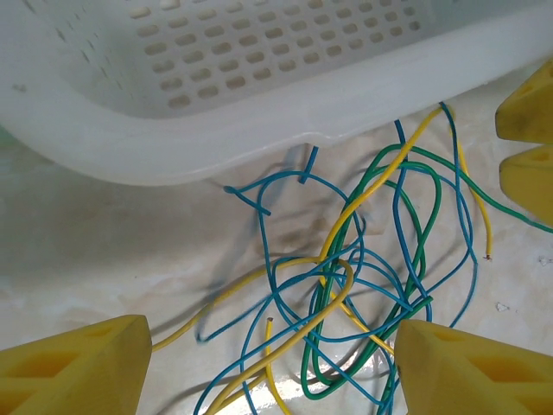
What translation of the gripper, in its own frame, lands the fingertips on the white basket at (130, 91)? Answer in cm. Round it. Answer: To bring the fingertips to the white basket at (130, 91), the gripper must move 7 cm left, 5 cm up and 10 cm forward.
